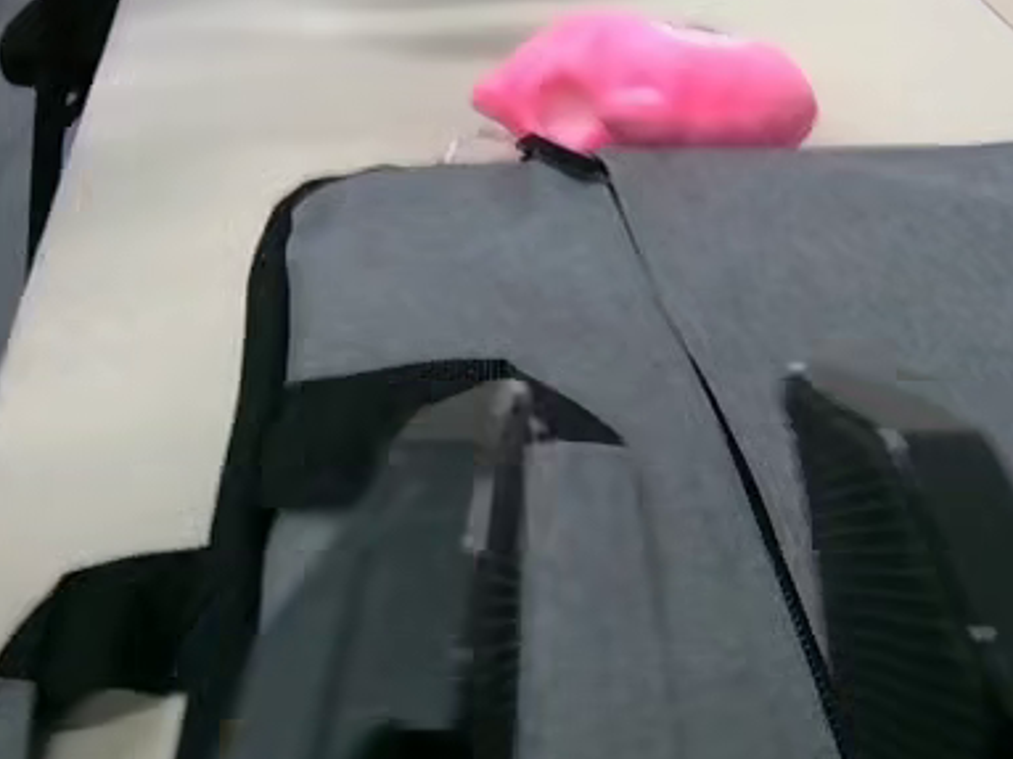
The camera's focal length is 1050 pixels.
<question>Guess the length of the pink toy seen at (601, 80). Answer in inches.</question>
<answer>4.0</answer>
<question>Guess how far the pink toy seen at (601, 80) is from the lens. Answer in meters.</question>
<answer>0.315</answer>
